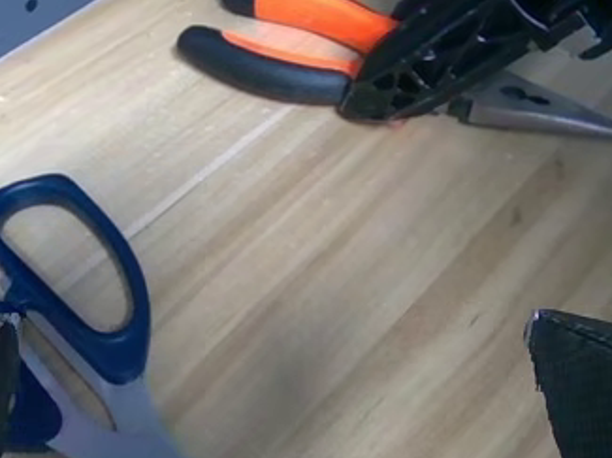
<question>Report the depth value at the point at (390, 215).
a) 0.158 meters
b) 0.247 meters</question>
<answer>b</answer>
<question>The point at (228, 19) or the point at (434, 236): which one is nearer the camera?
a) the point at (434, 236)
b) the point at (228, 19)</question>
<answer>a</answer>
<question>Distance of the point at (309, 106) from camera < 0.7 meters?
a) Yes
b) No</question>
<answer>a</answer>
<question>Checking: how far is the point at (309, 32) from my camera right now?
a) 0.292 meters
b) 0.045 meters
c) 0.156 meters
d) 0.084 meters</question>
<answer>a</answer>
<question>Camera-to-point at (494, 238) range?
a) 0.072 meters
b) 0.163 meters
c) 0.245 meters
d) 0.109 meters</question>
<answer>c</answer>
